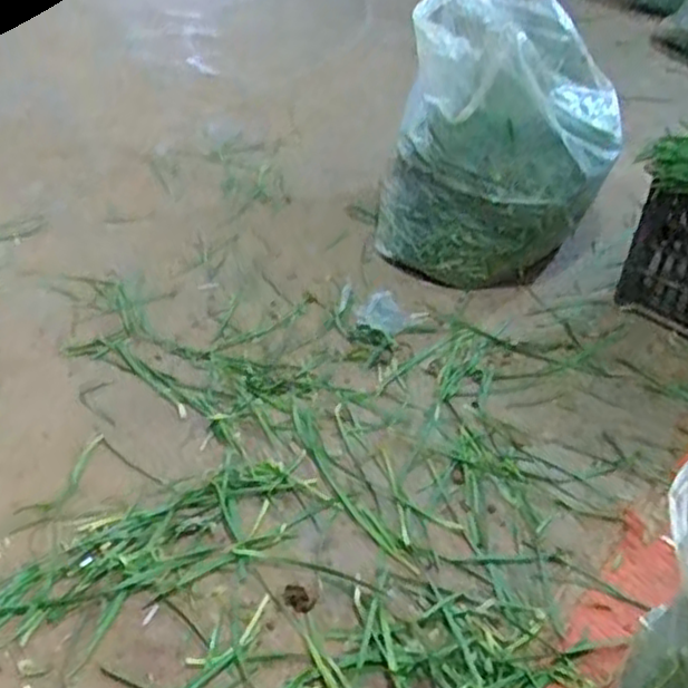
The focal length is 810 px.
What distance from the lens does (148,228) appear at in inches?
67.32

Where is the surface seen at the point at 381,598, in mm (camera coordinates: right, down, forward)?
(48, 320, 1003)

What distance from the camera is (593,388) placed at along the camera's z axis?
136.5 centimetres

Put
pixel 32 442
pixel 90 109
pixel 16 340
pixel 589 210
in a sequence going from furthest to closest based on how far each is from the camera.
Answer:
1. pixel 90 109
2. pixel 589 210
3. pixel 16 340
4. pixel 32 442

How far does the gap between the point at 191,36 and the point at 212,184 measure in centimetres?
109.7

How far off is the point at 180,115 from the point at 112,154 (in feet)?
0.860

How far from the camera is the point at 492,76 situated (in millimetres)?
1319

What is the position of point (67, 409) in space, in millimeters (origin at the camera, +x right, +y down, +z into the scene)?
(-420, 101, 1240)

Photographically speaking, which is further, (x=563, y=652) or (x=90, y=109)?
(x=90, y=109)

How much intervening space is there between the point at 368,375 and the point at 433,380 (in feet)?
0.355

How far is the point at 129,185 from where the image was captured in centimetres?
184.0

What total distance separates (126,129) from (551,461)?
4.564ft

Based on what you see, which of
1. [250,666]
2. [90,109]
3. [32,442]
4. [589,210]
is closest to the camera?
[250,666]

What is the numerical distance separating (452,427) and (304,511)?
0.954 feet

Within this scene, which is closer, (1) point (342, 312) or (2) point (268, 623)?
(2) point (268, 623)

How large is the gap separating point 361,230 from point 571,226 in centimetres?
42.9

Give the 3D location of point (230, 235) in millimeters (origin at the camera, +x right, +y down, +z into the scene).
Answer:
(-230, -218, 1664)

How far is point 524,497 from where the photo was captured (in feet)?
3.786

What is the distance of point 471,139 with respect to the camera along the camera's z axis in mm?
1425

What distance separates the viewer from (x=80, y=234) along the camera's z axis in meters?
1.668

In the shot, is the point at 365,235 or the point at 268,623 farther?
the point at 365,235

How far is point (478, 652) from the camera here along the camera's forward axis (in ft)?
3.101

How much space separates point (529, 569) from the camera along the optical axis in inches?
41.54
